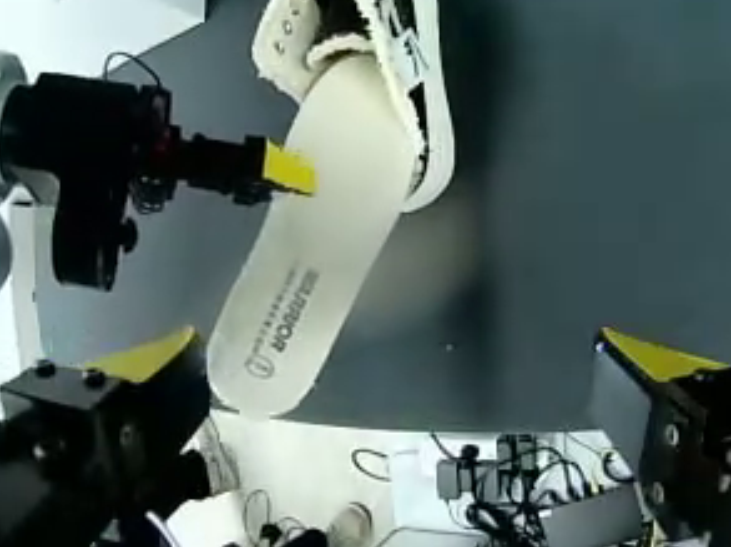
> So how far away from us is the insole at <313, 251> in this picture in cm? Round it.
31
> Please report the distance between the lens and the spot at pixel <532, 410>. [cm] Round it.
35
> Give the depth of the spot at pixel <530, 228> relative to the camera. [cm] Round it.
34
